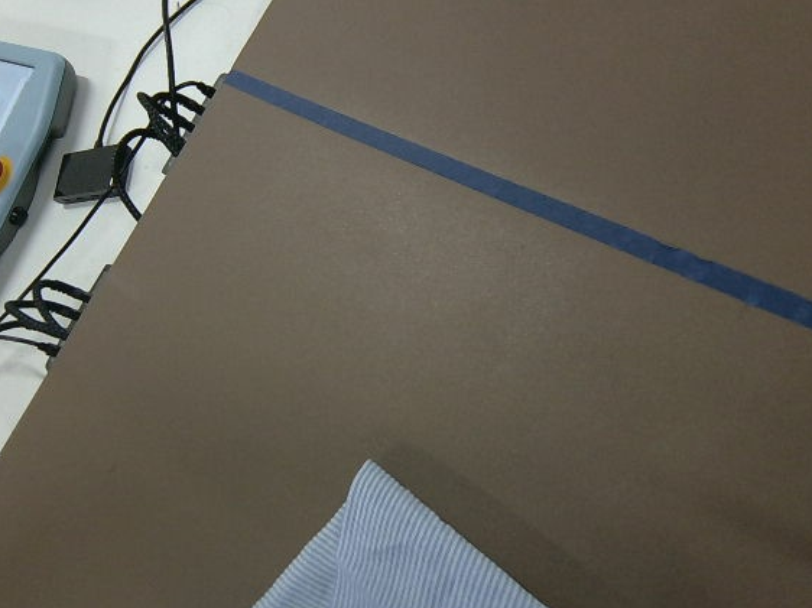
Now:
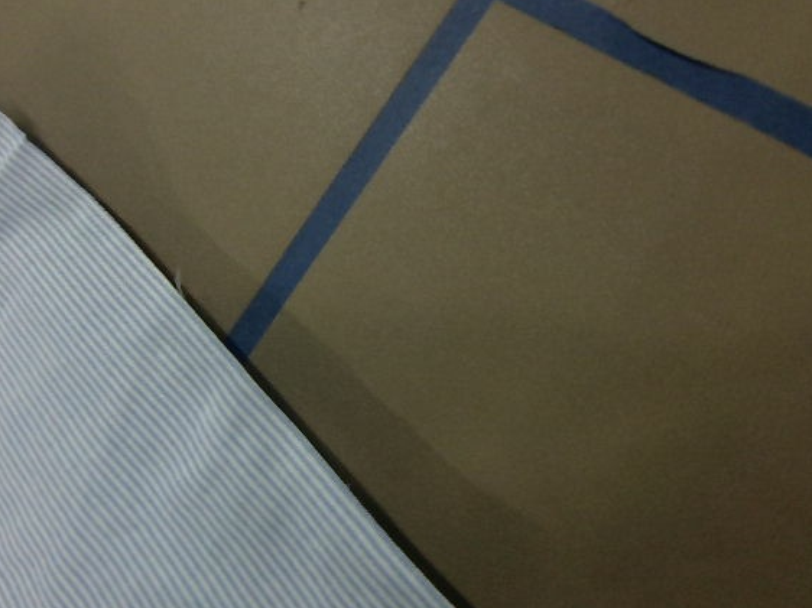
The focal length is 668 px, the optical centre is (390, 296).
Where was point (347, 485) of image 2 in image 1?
out of view
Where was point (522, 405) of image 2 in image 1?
out of view
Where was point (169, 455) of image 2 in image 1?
out of view
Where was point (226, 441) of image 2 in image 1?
out of view
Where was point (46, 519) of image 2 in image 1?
out of view
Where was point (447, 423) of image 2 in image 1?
out of view
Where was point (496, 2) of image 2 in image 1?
out of view
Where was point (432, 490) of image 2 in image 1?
out of view
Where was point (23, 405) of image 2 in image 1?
out of view
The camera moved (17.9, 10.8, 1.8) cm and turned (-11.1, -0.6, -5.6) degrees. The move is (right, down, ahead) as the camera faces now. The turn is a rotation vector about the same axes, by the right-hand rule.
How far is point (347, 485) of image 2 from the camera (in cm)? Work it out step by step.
In image 1: out of view, so can't triangulate
Depth ≈ 18.0 cm
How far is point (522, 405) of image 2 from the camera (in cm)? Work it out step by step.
In image 1: out of view, so can't triangulate
Depth ≈ 16.6 cm
